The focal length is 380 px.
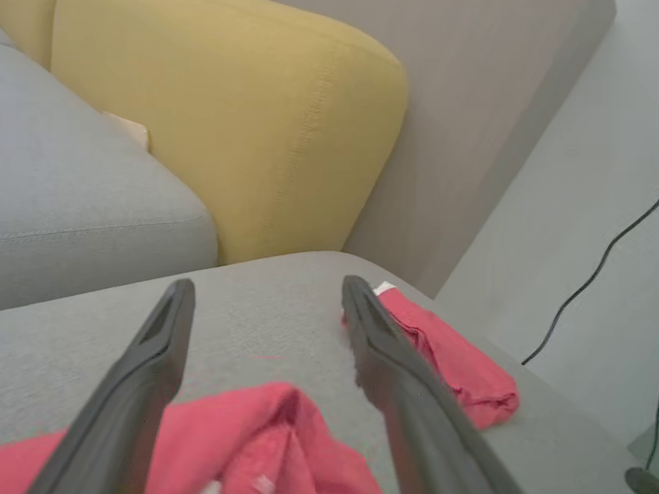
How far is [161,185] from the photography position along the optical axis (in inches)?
23.77

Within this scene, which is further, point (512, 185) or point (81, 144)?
point (512, 185)

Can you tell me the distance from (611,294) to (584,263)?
0.260 ft

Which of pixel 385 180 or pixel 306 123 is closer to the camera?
pixel 306 123

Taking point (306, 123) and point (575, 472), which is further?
point (306, 123)

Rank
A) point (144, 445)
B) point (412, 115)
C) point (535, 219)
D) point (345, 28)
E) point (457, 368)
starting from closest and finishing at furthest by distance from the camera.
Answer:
point (144, 445) → point (457, 368) → point (345, 28) → point (412, 115) → point (535, 219)

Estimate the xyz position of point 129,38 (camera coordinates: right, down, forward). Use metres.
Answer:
(-0.463, -0.490, 0.826)

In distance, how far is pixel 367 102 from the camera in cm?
65.5

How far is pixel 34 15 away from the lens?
1135 mm

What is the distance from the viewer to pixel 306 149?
0.61 metres

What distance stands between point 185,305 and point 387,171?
30.71 inches

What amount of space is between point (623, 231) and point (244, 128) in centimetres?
79.0

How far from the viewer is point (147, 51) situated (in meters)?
0.79

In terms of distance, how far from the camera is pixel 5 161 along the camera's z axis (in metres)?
0.44

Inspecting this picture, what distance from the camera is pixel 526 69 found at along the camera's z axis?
0.69 meters

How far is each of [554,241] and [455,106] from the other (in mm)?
413

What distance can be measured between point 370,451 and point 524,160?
2.711 feet

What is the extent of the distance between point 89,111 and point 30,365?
749mm

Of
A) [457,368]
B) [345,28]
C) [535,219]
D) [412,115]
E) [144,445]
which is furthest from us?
[535,219]

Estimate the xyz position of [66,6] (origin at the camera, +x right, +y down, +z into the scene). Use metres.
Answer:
(-0.778, -0.727, 1.020)

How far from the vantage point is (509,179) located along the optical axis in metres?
0.94

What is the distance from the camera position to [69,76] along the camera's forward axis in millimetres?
1038

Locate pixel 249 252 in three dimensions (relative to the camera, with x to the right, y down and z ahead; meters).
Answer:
(-0.146, 0.009, 0.682)
